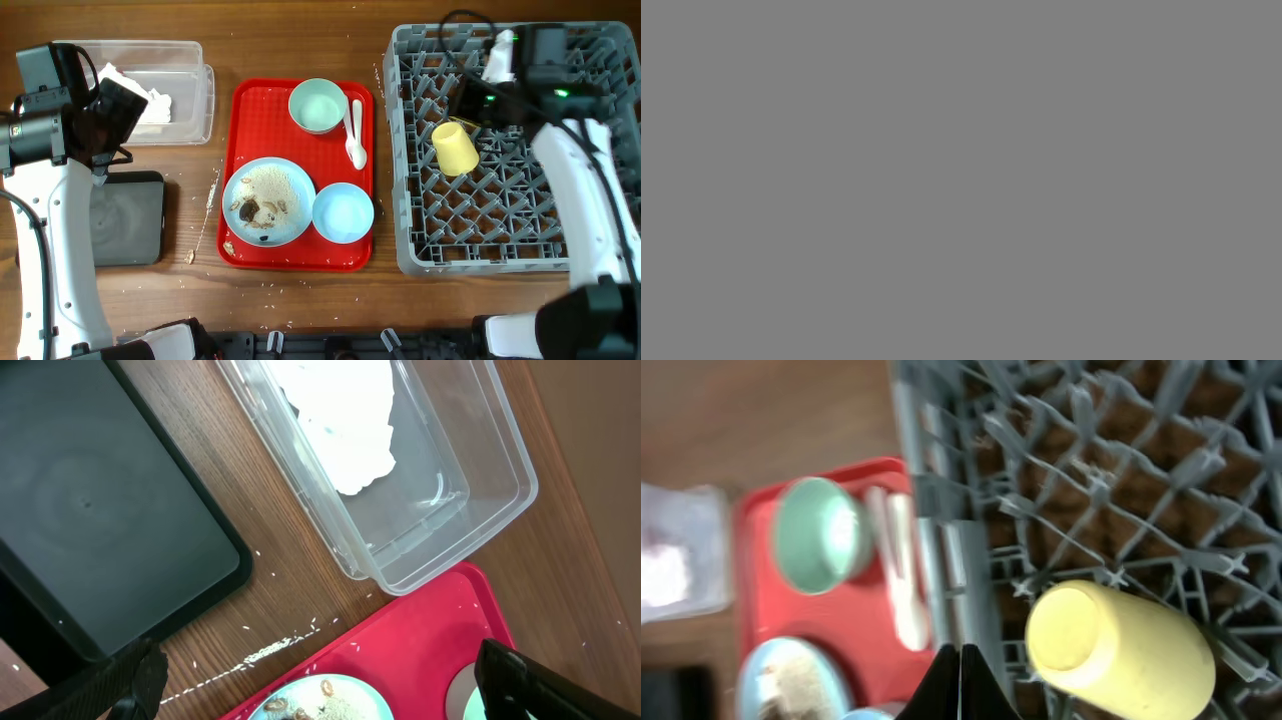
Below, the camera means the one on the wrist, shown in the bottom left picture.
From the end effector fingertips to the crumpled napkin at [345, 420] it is 26.8 centimetres.
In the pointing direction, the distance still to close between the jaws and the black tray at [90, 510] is 19.7 centimetres.
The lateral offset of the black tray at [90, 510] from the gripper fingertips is 20.4 centimetres to the left.
